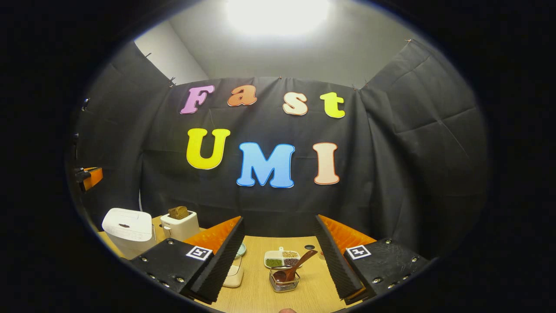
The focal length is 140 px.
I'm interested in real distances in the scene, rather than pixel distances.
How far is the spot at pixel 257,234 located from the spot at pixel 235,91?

Roughly 1.207 m.

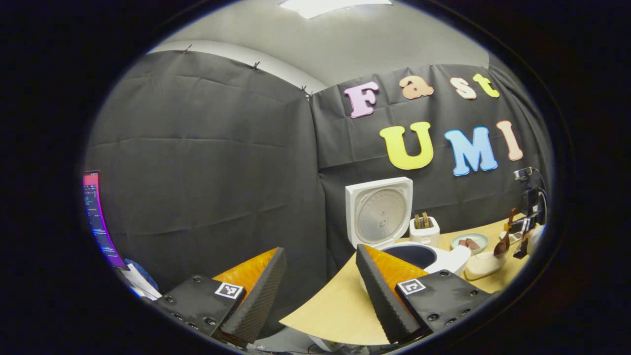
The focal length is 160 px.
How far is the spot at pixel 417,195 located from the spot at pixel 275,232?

Roughly 0.930 m.

